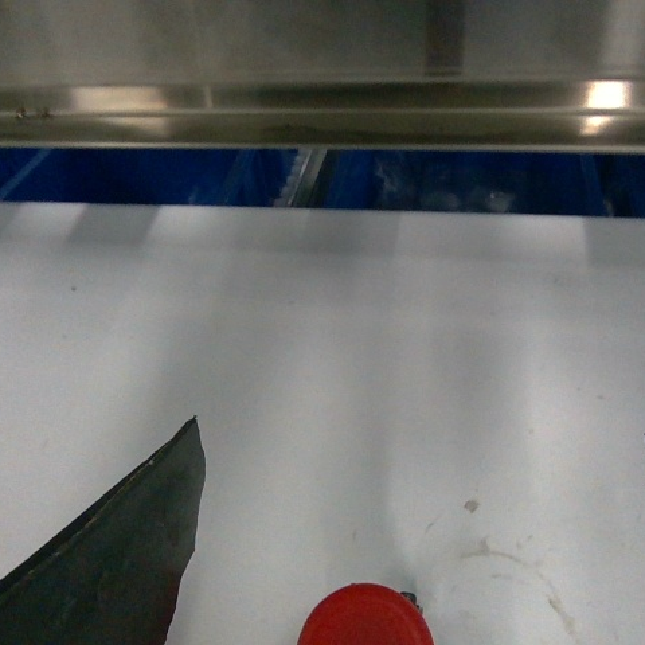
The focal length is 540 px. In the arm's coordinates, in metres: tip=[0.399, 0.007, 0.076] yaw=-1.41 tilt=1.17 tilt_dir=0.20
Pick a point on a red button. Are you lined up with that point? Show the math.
Red button: at (363, 614)
Where the gripper would land if lowered straight down: (432, 595)
Offset right in the picture: about -0.018 m
Offset up in the picture: about -0.016 m
Picture right, in the arm's axes = (cos(yaw), sin(yaw)) = (cos(-1.41), sin(-1.41)) = (0.160, -0.987)
Picture up, in the arm's axes = (-sin(yaw), cos(yaw)) = (0.987, 0.160)
Move = offset right * picture right + offset up * picture up = -0.018 * (0.160, -0.987) + (-0.016) * (0.987, 0.160) = (-0.019, 0.015) m
Goal = tip + move = (0.399, 0.007) + (-0.019, 0.015) = (0.380, 0.022) m
Length of the move = sqrt((-0.019)^2 + 0.015^2) = 0.024 m
Lined up (within 0.02 m)? 0.024 >= 0.02, so no
